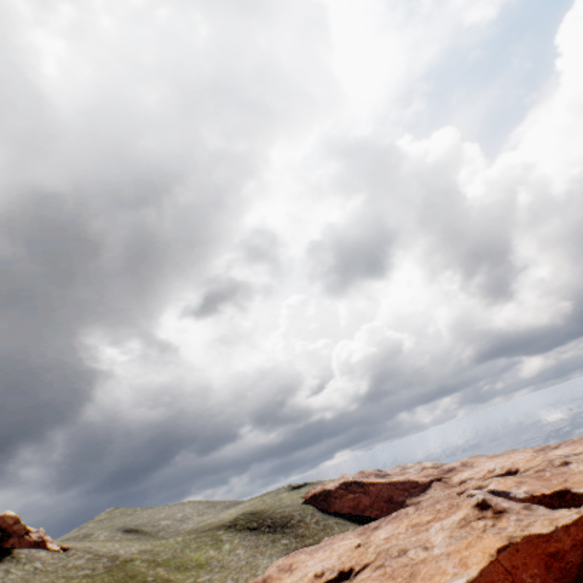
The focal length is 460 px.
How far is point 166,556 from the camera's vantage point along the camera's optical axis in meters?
73.1

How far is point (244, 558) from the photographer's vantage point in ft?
224

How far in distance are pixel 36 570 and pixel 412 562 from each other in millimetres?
59408

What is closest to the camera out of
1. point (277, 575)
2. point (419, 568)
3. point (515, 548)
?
point (515, 548)

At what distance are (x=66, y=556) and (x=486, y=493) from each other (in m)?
69.8

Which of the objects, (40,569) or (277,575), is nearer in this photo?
(277,575)

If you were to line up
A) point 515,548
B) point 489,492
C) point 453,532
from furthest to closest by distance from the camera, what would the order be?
point 489,492
point 453,532
point 515,548

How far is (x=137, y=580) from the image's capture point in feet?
212

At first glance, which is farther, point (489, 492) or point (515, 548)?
point (489, 492)

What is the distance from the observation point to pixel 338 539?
2642 inches

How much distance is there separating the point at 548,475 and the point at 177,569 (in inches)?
2419

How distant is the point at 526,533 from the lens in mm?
40777

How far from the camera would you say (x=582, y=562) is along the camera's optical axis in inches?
1667

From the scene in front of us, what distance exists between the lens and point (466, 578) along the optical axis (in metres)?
37.5

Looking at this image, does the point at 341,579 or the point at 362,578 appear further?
the point at 341,579

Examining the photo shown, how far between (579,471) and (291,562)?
1901 inches

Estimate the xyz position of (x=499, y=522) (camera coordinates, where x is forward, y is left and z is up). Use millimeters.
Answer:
(52559, -26899, -30086)

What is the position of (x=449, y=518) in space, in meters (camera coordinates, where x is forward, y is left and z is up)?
(60.56, -23.25, -33.60)

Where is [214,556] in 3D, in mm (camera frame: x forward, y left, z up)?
(70252, 12407, -43709)

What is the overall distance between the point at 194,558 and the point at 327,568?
93.9ft

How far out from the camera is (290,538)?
73052 millimetres

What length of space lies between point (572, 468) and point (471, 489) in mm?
17376

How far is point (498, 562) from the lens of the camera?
3838 cm
